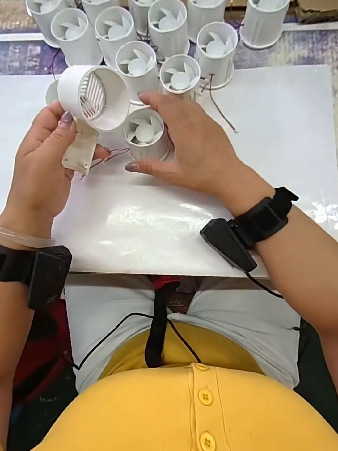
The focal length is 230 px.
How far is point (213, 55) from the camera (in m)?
0.292
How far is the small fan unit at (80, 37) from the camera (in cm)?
32.7
